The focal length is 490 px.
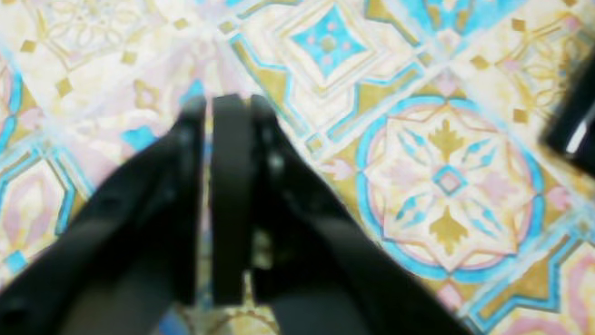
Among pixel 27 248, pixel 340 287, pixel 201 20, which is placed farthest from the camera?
pixel 201 20

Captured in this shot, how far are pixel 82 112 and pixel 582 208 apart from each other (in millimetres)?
232

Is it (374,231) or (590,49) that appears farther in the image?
(590,49)

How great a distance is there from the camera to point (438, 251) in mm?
225

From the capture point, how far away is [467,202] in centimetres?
23.4

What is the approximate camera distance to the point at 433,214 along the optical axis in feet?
0.75

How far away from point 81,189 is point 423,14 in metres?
0.19

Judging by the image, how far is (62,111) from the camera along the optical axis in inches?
8.59

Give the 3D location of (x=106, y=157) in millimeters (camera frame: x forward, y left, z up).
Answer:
(214, 87, 5)

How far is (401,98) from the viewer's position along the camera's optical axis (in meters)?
0.25

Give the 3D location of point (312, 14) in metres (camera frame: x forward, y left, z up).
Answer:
(0.254, -0.007, 0.078)

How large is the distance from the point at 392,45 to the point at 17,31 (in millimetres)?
188

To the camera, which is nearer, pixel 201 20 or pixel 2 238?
pixel 2 238

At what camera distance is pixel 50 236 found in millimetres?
200

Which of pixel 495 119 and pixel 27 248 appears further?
pixel 495 119

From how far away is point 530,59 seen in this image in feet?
0.86

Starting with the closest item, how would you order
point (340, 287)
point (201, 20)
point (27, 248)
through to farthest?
point (340, 287) → point (27, 248) → point (201, 20)

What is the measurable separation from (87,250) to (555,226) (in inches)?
8.69

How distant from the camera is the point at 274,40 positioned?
246 millimetres

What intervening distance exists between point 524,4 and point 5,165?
269mm

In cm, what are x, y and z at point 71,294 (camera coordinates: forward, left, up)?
(6.2, 3.0, -1.7)

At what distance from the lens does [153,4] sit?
243mm

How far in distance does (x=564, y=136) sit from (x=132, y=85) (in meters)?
0.20
